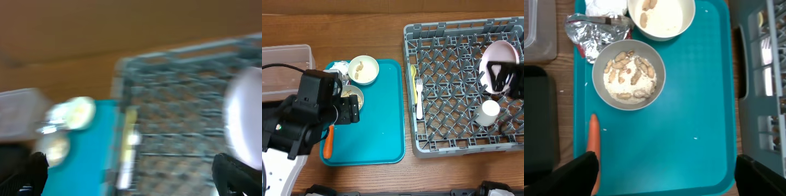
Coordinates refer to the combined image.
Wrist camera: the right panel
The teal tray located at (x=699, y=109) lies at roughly 353 millimeters from the camera.
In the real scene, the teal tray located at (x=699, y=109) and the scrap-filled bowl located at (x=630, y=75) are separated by 152 millimeters, point to point.
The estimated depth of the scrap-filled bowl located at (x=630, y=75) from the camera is 334 millimeters.
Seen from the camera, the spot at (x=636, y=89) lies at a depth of 333 millimeters.
